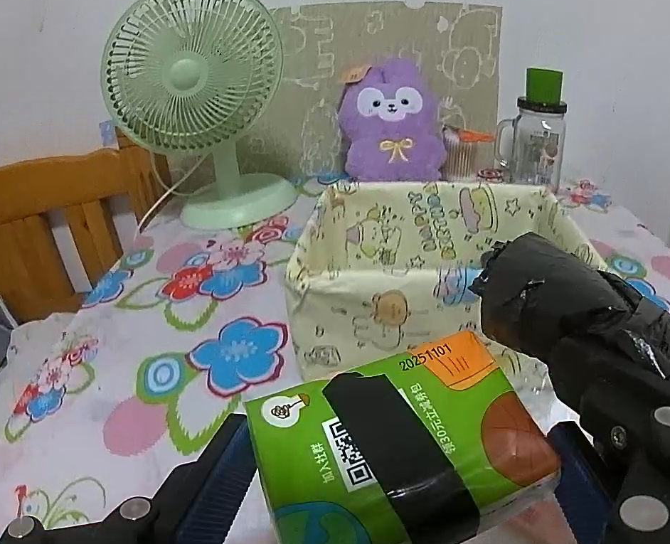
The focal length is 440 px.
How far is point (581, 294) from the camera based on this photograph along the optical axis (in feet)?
0.334

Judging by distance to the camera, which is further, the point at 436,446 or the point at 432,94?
the point at 432,94

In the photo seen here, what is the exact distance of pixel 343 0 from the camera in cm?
57.5

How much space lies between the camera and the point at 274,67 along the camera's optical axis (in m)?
0.459

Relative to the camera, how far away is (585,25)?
0.558m

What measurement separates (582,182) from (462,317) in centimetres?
53.4

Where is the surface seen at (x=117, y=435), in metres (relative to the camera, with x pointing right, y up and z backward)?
(-0.164, -0.114, -0.278)

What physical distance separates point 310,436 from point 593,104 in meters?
0.768

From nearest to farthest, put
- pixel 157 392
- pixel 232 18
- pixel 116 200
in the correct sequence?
pixel 157 392
pixel 232 18
pixel 116 200

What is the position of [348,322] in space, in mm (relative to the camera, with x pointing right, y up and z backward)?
(8, -30, -256)

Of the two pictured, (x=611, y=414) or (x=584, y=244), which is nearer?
(x=611, y=414)

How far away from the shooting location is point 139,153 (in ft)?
2.142

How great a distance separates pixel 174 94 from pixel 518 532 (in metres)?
0.492

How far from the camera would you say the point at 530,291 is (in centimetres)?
10.9

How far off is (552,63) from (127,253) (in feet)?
2.311

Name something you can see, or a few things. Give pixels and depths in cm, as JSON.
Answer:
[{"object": "green lid", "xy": [544, 87], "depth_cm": 50.4}, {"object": "green desk fan", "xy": [193, 92], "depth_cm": 43.6}, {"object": "purple plush toy", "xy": [392, 121], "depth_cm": 56.3}, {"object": "green tissue pack", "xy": [395, 462], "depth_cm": 9.6}, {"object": "floral tablecloth", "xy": [168, 320], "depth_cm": 39.7}]

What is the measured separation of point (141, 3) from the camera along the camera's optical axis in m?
0.382

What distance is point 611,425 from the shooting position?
7.0 centimetres
